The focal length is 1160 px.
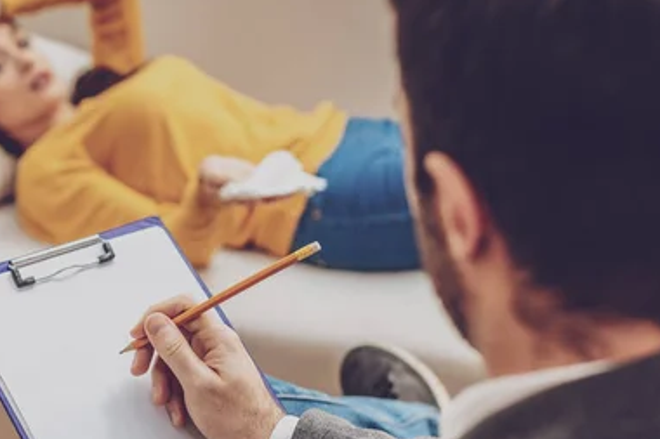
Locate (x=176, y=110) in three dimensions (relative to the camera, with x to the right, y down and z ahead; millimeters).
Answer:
(-239, -171, 1795)

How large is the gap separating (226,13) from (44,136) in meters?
0.43

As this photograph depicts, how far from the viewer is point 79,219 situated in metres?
1.67

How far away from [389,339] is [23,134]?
2.40 ft

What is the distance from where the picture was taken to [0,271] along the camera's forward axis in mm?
1017

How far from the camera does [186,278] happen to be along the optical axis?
1.09 m

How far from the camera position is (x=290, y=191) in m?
1.49

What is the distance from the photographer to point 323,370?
5.03ft

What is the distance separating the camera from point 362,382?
145cm

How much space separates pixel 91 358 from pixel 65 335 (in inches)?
1.2

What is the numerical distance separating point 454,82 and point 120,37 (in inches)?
57.5

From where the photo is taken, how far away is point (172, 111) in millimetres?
1789

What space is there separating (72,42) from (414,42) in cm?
164

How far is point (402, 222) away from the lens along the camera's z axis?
5.57 feet

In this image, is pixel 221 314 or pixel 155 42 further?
pixel 155 42

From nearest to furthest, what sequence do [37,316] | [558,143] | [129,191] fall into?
1. [558,143]
2. [37,316]
3. [129,191]

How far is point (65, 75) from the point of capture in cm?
198

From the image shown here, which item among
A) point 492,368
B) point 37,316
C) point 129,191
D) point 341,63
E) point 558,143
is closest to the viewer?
point 558,143

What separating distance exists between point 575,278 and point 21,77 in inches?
55.6

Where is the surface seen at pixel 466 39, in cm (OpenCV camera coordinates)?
(7, -9, 58)

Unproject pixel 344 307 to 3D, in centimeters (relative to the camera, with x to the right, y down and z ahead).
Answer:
(2, 12, 158)

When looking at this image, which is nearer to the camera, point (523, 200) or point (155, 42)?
point (523, 200)

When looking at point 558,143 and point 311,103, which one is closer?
point 558,143
